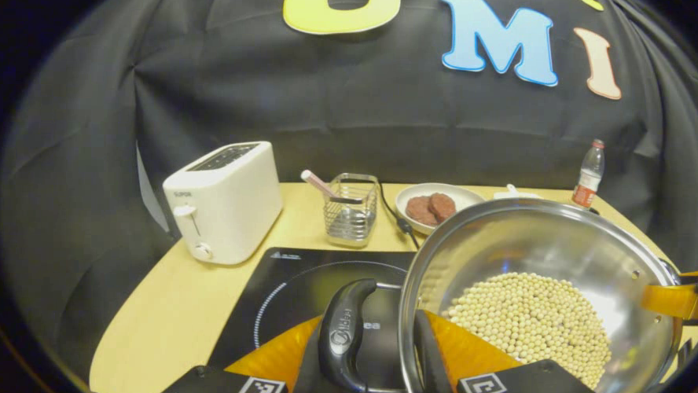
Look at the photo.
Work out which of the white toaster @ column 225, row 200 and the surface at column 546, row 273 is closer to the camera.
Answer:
surface at column 546, row 273
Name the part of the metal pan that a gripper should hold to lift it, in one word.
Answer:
Handle
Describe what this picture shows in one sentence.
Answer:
A gripper holds a metal pan containing pale round beans above a table with a white toaster, a black induction cooktop, a wire basket, a bowl of brown patties and a bottle, in front of a black cloth backdrop with colourful letters.
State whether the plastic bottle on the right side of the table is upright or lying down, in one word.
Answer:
Upright
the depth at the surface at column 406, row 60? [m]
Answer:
0.537
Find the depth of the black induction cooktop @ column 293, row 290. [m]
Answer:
0.283
